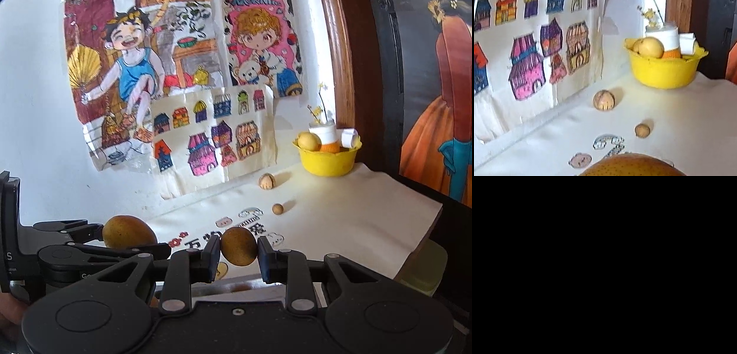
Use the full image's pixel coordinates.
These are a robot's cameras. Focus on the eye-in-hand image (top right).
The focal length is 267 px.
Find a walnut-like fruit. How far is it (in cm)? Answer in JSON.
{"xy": [603, 101], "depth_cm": 56.0}
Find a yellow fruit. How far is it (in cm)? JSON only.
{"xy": [650, 46], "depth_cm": 58.3}
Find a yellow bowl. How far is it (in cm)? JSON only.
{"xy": [662, 73], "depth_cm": 62.4}
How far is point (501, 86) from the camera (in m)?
0.398
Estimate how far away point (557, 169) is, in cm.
41.0
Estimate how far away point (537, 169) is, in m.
0.405
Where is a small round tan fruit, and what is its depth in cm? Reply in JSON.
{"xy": [642, 130], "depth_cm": 48.9}
